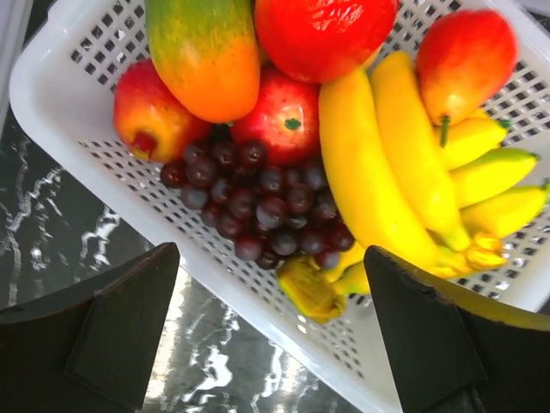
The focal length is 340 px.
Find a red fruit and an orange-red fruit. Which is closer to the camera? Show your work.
Red fruit: pixel (153, 124), depth ≈ 22.6 cm
Orange-red fruit: pixel (467, 59), depth ≈ 20.0 cm
Compare the depths: 20.0 < 22.6
Closer to the camera: orange-red fruit
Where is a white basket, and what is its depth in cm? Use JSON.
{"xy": [65, 75], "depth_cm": 21.0}
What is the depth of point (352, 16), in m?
0.169
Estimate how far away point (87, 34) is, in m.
0.208
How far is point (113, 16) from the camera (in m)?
0.214
